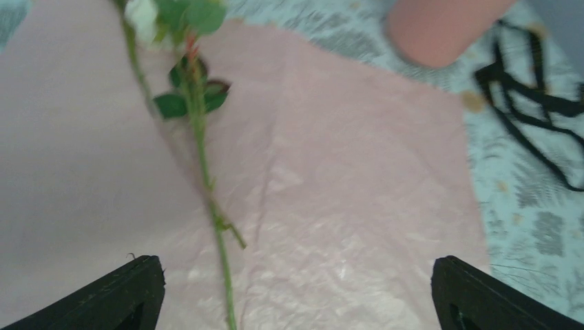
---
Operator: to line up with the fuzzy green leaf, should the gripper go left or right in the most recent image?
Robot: Left.
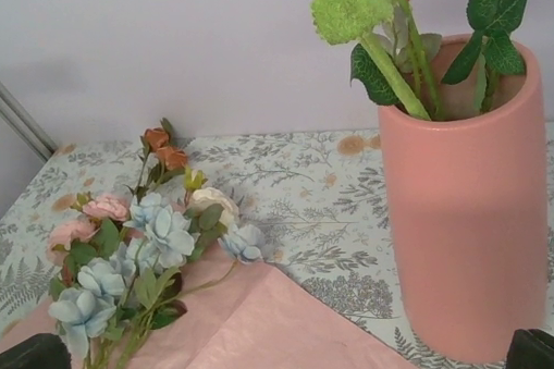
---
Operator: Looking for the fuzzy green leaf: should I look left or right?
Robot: Right.
